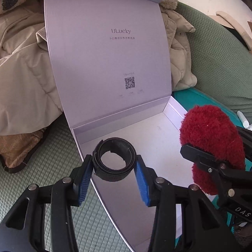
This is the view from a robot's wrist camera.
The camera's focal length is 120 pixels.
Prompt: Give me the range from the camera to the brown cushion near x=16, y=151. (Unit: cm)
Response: 15.4 cm

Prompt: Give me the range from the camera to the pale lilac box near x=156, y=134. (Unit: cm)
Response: 25.8 cm

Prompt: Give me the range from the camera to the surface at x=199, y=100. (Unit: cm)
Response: 37.5 cm

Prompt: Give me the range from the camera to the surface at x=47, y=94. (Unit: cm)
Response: 13.5 cm

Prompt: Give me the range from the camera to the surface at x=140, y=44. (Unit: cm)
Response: 17.3 cm

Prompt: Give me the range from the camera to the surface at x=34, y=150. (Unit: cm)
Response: 18.5 cm

